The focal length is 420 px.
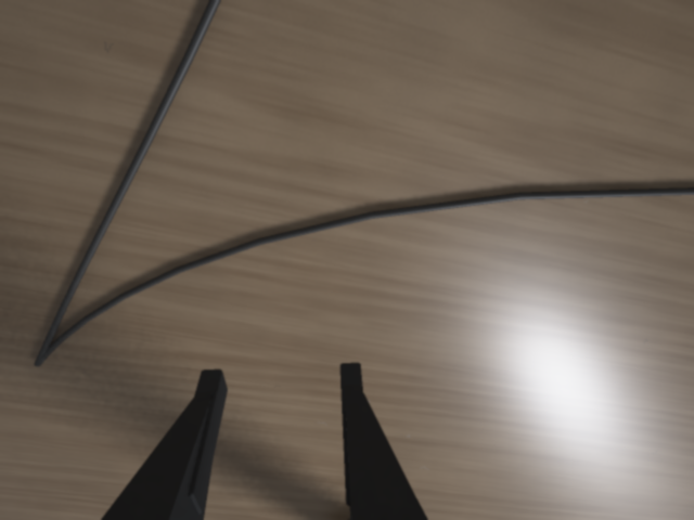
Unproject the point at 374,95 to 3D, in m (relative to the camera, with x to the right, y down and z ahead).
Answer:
(0.011, -0.066, 0.170)

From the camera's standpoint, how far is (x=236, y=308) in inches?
8.98

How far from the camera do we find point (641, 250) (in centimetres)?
21.4

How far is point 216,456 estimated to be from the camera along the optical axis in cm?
30.2

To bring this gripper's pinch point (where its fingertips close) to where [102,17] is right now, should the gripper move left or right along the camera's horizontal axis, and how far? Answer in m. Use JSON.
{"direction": "left", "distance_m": 0.070}

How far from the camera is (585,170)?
0.19m

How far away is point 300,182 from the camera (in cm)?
18.9

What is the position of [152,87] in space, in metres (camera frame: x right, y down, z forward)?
(-0.076, -0.068, 0.166)

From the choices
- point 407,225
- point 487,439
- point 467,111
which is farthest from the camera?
point 487,439

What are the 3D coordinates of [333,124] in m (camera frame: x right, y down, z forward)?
(-0.006, -0.056, 0.175)

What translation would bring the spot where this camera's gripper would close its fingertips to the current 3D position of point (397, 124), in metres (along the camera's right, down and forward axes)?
(0.039, -0.090, 0.055)

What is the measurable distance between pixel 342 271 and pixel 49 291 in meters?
0.15

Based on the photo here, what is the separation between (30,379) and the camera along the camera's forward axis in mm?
255

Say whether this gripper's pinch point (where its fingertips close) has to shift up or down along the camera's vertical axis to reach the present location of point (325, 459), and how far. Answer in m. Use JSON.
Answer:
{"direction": "down", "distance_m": 0.112}

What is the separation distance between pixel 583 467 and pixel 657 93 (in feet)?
0.90

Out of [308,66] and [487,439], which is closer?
[308,66]

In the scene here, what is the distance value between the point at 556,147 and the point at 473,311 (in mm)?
94

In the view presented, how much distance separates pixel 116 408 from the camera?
0.27m

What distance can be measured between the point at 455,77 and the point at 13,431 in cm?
34.3

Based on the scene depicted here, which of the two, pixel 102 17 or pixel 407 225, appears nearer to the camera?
pixel 102 17

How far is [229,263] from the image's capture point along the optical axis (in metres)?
0.21

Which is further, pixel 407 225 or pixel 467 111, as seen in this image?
pixel 407 225

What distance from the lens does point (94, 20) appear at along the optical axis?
0.15 metres

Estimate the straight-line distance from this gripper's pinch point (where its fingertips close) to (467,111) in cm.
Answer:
12.8

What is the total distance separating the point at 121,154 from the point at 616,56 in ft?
0.67

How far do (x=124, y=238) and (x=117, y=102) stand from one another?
6.5cm

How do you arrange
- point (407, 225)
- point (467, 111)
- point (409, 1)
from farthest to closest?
point (407, 225) > point (467, 111) > point (409, 1)
